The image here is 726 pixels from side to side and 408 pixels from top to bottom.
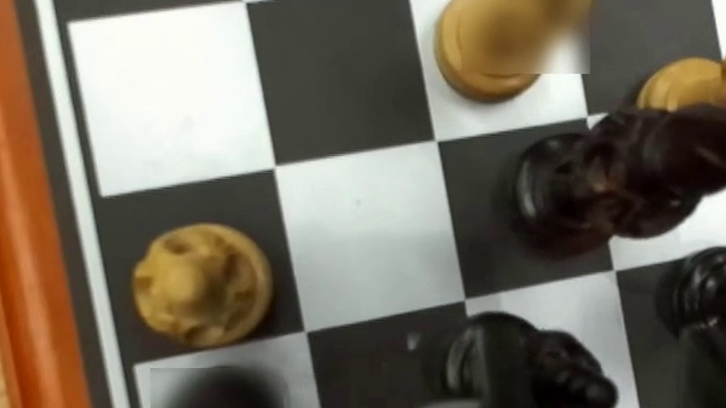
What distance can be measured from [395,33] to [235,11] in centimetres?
3.8

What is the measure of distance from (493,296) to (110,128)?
3.83 inches

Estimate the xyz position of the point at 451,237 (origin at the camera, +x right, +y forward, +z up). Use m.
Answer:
(0.022, 0.215, -0.008)

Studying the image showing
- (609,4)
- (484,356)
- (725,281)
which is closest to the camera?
(484,356)

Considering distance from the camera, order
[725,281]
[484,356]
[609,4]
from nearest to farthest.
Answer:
[484,356], [725,281], [609,4]

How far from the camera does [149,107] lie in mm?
213

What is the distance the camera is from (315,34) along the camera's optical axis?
0.22 metres

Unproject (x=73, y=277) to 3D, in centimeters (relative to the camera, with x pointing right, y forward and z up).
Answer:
(-6.5, 20.9, -1.7)

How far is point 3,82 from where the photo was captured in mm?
213

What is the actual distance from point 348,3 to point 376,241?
5.7 cm

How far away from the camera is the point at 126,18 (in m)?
0.21

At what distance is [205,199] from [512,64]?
0.253 ft

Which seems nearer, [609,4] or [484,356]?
[484,356]

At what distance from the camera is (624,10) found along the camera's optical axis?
22.5 centimetres

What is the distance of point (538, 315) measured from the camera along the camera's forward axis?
21.5 cm

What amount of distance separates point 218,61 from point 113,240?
4.8cm

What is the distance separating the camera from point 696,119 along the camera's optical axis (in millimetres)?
141

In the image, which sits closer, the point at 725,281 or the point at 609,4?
the point at 725,281

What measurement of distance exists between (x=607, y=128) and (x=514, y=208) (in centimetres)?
5.1

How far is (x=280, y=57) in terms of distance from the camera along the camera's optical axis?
21.7 cm

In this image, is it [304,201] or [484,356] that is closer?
[484,356]

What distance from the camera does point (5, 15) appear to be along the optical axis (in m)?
0.21

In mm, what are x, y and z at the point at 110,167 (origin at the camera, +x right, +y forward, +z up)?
(-57, 211, 8)
